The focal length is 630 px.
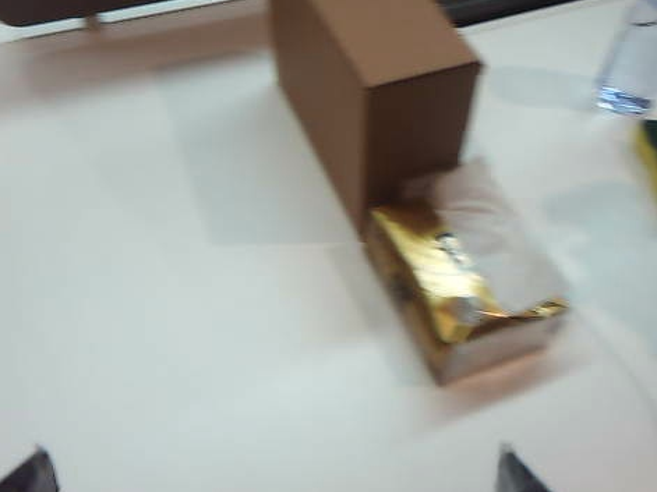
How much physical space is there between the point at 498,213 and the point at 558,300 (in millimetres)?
82

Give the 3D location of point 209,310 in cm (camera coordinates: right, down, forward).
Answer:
(-9.5, 5.2, 51.3)

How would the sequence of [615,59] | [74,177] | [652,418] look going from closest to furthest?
[652,418] → [74,177] → [615,59]

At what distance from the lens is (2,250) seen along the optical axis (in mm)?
542

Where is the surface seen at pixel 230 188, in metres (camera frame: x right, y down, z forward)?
(-0.092, -0.054, 0.592)

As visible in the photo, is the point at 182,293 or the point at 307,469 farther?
the point at 182,293

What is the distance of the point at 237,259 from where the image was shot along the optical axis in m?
0.544

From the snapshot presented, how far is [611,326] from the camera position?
1.690 feet

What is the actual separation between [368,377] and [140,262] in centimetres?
21.5

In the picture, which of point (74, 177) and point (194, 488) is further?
point (74, 177)

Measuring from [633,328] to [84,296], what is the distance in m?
0.445

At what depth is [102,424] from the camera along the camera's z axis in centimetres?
45.6

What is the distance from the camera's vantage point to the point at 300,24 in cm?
52.6

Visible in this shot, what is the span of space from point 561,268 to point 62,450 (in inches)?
16.38

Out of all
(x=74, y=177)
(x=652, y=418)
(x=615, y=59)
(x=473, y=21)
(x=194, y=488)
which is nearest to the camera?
(x=194, y=488)

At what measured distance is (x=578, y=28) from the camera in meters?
0.769

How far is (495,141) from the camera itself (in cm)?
64.2

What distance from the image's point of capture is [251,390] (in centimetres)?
47.4

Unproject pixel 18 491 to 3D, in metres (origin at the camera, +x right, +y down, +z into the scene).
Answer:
(-0.040, 0.032, 0.085)

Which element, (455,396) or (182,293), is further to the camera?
(182,293)

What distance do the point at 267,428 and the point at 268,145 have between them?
0.941 feet

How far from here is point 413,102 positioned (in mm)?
445

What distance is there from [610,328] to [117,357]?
38.8 cm
